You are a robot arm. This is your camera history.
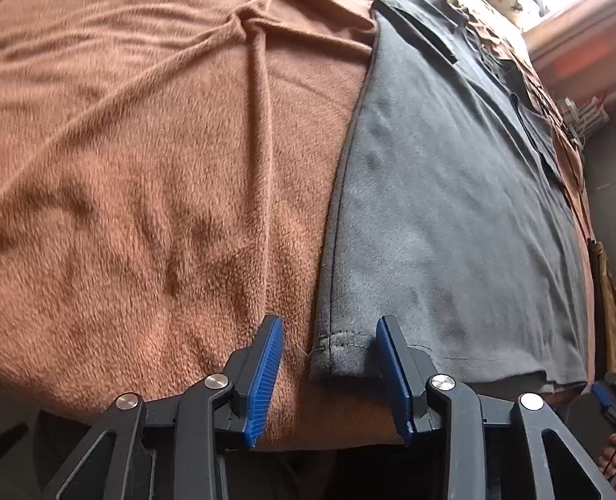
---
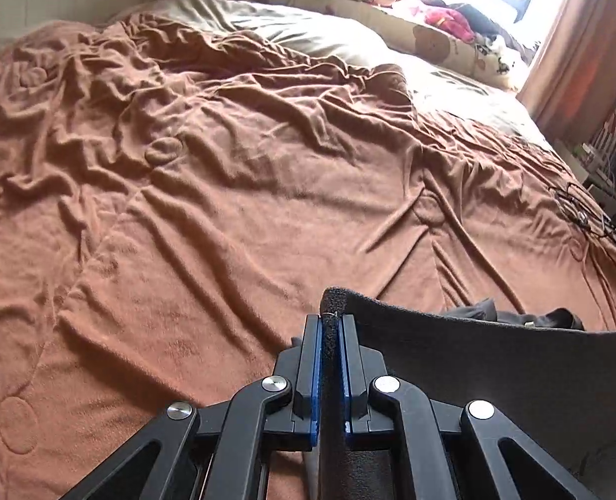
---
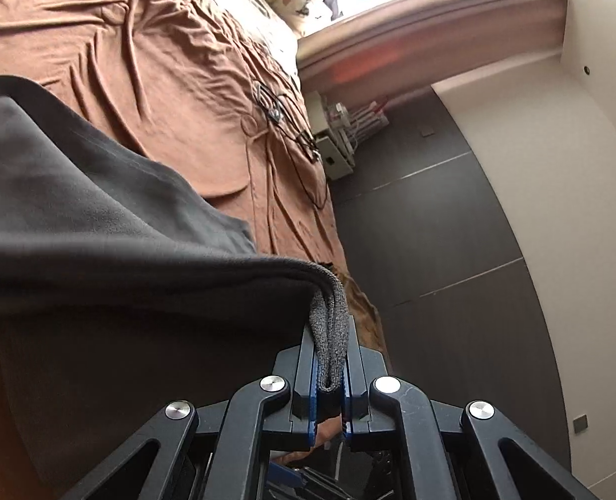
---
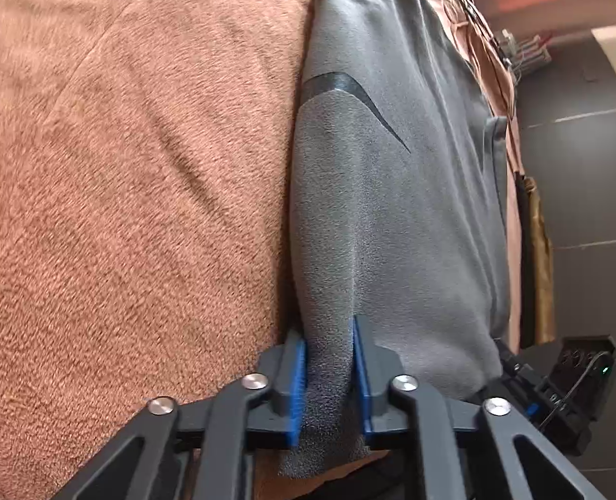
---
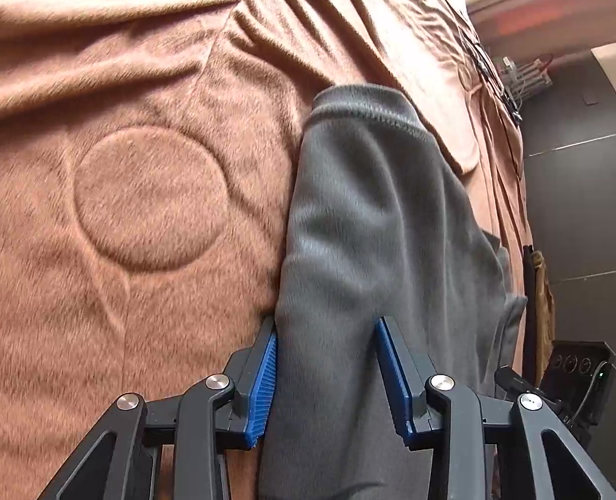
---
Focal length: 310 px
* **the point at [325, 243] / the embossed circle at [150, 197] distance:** 6 cm
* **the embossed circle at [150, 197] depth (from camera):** 9 cm
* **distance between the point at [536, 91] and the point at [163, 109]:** 194 cm
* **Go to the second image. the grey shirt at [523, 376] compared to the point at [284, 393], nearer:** the point at [284, 393]
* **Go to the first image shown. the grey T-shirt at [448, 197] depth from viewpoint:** 22 cm
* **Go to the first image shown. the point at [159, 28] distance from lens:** 14 cm
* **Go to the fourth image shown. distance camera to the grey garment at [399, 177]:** 14 cm
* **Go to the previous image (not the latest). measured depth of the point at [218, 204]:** 9 cm
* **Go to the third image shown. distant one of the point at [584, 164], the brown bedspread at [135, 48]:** the point at [584, 164]
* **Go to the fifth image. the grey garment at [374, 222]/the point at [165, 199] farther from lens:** the grey garment at [374, 222]
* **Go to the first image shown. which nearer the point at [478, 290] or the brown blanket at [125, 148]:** the brown blanket at [125, 148]
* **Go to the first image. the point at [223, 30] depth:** 15 cm
